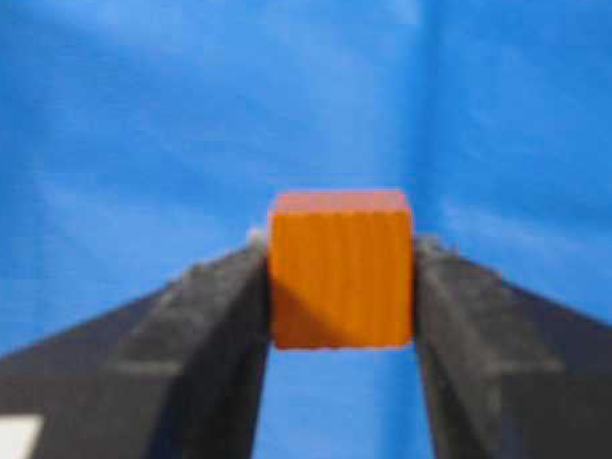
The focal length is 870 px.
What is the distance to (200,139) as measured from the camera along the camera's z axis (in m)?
0.382

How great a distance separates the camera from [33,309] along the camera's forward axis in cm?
39.0

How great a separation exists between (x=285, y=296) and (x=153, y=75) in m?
0.254

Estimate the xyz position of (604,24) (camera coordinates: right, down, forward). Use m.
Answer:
(0.128, -0.088, 0.365)

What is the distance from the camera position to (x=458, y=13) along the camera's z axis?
0.369 metres

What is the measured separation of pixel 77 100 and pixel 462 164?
6.73 inches

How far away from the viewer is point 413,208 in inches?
14.76

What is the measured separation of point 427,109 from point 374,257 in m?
0.236

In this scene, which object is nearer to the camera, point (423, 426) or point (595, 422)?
point (595, 422)

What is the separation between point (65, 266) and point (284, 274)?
26.1 centimetres

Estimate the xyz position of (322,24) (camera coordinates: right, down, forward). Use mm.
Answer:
(7, -89, 375)

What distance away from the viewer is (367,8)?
1.223ft

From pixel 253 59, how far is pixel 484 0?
103mm

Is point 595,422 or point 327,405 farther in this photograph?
point 327,405

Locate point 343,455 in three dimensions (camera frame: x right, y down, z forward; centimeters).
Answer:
(1.7, 10.0, 38.1)

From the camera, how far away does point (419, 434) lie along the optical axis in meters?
0.377

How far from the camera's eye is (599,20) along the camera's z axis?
365 millimetres

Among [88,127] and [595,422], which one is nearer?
[595,422]

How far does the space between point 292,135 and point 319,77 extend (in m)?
0.028

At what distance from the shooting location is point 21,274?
0.390 metres

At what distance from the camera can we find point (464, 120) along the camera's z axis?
37.1cm
